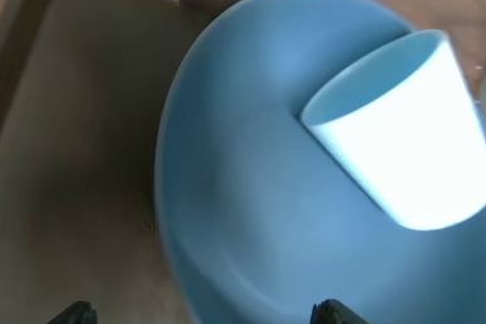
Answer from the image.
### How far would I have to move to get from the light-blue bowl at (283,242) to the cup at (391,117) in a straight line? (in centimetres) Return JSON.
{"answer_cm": 8.2}

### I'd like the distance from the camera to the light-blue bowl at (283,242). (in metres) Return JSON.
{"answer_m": 0.221}

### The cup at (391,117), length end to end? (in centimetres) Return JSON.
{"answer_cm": 10.0}

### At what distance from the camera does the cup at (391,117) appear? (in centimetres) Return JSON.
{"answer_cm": 19.3}

